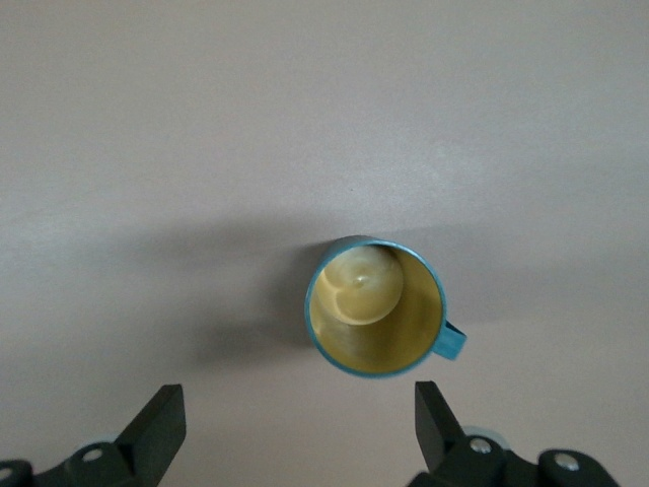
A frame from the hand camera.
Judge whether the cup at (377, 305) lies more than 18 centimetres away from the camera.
Yes
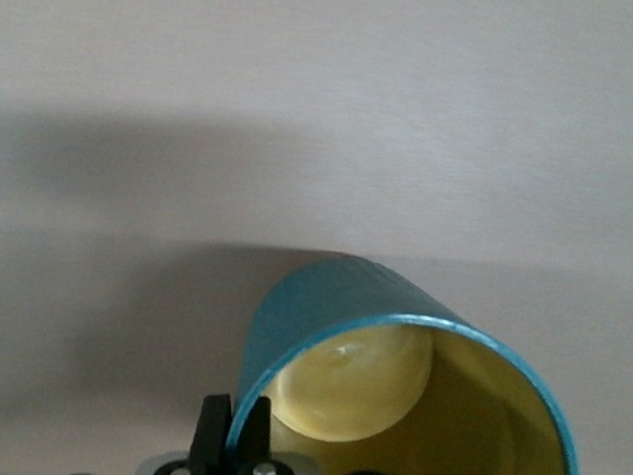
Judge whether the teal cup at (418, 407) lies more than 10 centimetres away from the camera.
Yes
